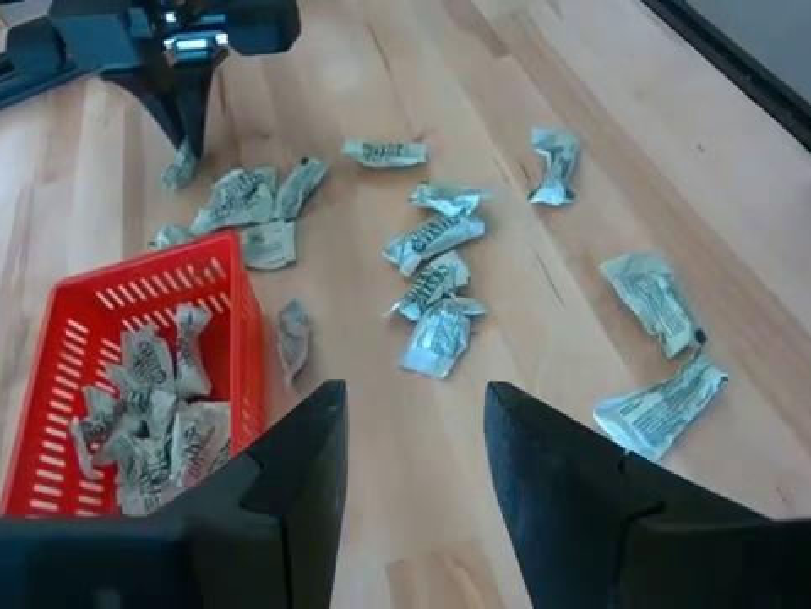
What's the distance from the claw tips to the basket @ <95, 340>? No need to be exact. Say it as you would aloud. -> ten inches
